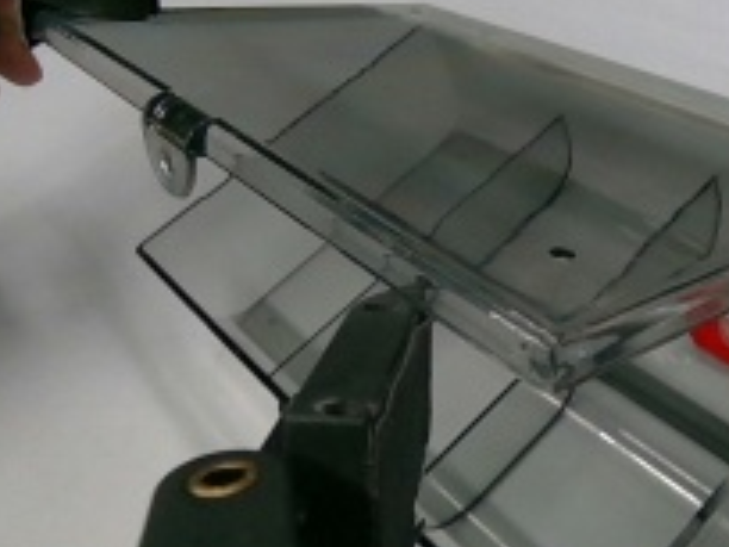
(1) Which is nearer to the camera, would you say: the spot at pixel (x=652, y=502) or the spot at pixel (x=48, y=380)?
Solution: spot at pixel (x=652, y=502)
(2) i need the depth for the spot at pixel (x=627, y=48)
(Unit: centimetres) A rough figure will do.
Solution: 29
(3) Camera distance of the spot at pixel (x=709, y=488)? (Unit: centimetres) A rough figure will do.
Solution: 17
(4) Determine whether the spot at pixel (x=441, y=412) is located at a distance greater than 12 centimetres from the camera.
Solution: yes
